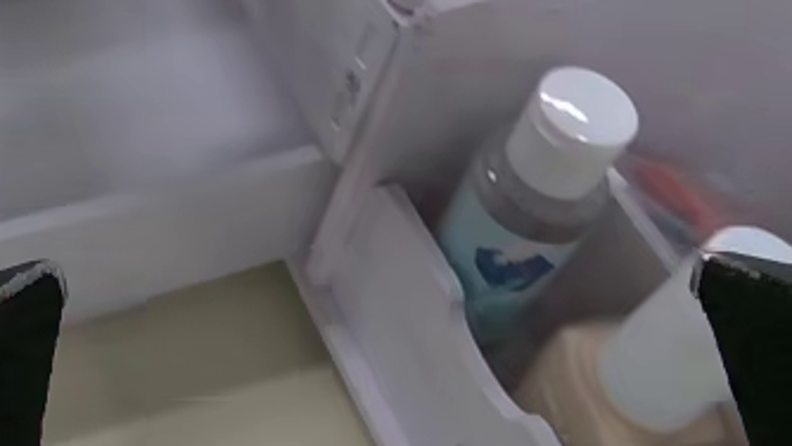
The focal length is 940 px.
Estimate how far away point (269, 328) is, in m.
0.28
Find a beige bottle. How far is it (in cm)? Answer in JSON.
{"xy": [634, 390], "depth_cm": 19.9}
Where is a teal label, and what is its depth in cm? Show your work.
Location: (501, 269)
Opposite edges: (442, 245), (536, 295)
Apparent span = sqrt((536 - 442)^2 + (295 - 245)^2) = 106 px
Real span: about 2.6 cm
Distance from the camera = focal length * real span / apparent span = 940 * 2.6 / 106 = 23.1 cm
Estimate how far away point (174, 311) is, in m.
0.27
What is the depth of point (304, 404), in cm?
26.7
